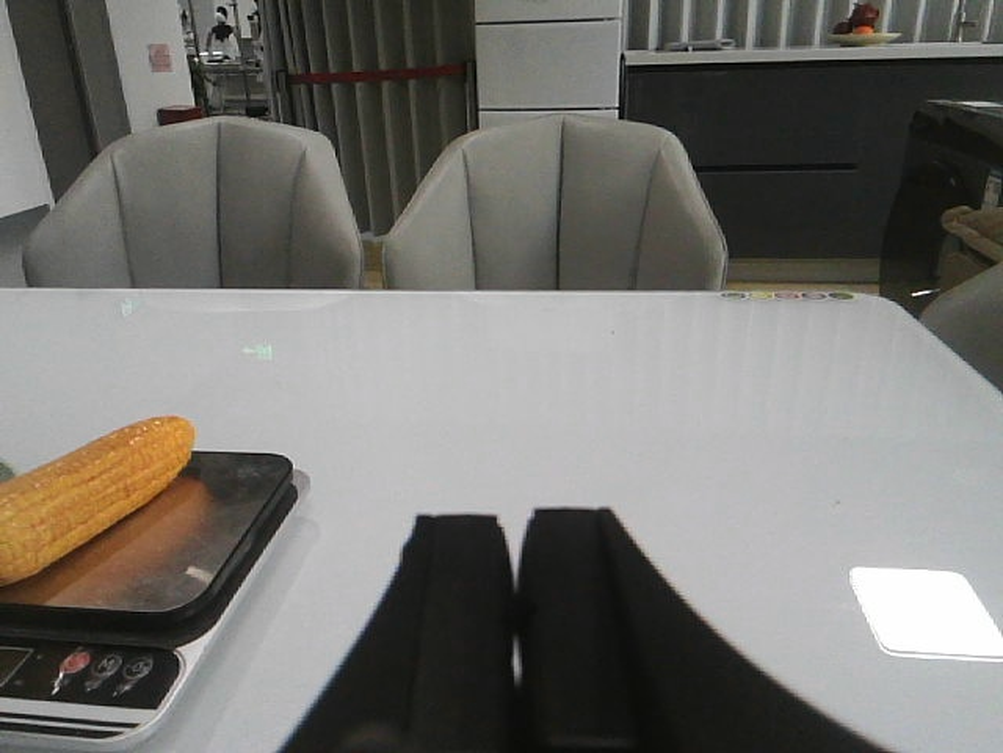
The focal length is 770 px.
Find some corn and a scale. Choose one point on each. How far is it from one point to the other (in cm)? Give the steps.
Corn: pixel (57, 505), depth ≈ 36.7 cm
Scale: pixel (105, 634), depth ≈ 34.8 cm
Gap in the image plane ≈ 6.3 cm
Depth gap = 36.7 - 34.8 = 1.9 cm
Total distance = √(gap in the image plane² + depth gap²) = √(6.3² + 1.9²) = 6.6 cm
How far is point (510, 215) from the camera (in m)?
1.14
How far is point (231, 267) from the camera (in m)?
1.20
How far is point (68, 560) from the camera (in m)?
0.38
